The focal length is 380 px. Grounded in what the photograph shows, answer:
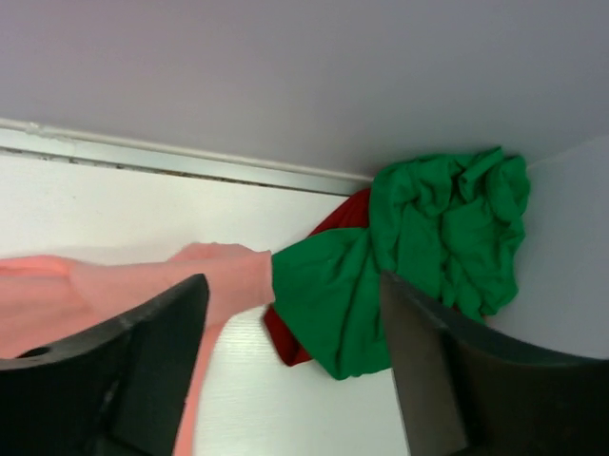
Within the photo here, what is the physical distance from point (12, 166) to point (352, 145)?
13.55 inches

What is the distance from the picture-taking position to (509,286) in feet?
1.530

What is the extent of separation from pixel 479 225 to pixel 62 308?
453 mm

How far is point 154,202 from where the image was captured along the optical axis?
40.0cm

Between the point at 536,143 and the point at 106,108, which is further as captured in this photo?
the point at 536,143

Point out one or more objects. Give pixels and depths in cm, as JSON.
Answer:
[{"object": "green t-shirt", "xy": [438, 228], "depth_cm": 46.7}]

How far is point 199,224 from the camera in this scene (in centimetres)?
41.1

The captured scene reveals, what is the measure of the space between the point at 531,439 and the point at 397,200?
1.283 feet

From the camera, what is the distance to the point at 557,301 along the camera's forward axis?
422 millimetres

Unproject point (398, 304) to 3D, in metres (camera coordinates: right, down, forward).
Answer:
(0.029, 0.024, 0.120)

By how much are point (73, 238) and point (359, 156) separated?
12.47 inches

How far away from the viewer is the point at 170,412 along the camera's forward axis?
10.9 centimetres

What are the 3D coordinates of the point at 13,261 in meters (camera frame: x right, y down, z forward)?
(-0.266, 0.028, 0.338)

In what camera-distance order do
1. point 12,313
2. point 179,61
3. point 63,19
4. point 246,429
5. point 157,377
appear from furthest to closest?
point 246,429 → point 12,313 → point 179,61 → point 63,19 → point 157,377

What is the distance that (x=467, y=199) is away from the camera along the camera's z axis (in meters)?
0.449

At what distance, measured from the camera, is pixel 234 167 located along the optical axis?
0.444m

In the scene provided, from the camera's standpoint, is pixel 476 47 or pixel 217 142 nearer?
pixel 476 47

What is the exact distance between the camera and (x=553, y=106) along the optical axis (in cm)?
34.3
